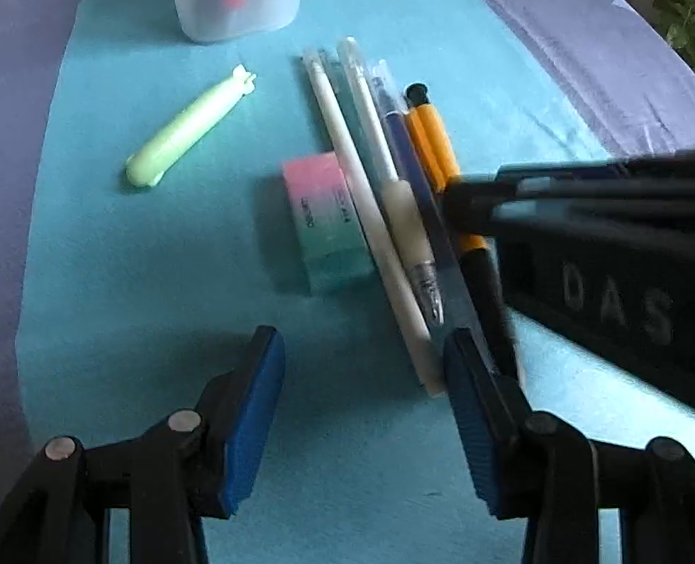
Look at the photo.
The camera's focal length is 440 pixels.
Q: What distance is the pale green capsule-shaped pen at <187, 125> from the camera at in centimetres?
A: 15.0 cm
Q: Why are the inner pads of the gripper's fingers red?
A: They aren't red; they're blue.
Q: How far away does the spot at pixel <371, 284> sit from the point where this was shot in centimetres?
A: 13.6 cm
Q: Let me know whether the pink-to-green eraser at <329, 224> is farther from the camera than 20 cm.
A: No
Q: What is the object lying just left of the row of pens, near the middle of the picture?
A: An eraser
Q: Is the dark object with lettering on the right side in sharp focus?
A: No, it's close to the camera and looks blurry.
